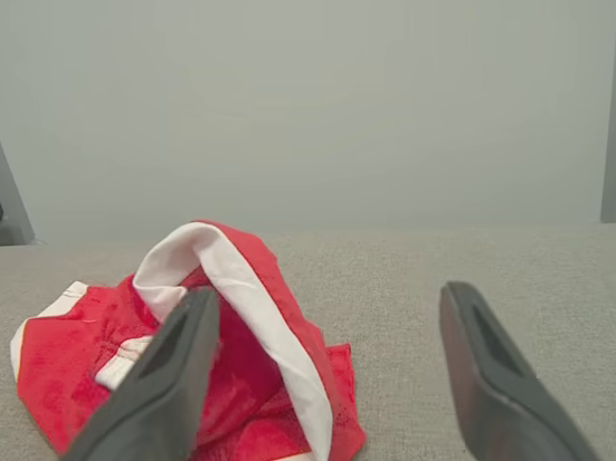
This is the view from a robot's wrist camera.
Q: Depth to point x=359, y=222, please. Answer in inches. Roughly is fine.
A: 34 in
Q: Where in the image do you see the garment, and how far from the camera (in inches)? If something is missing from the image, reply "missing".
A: x=75, y=365, 12 in
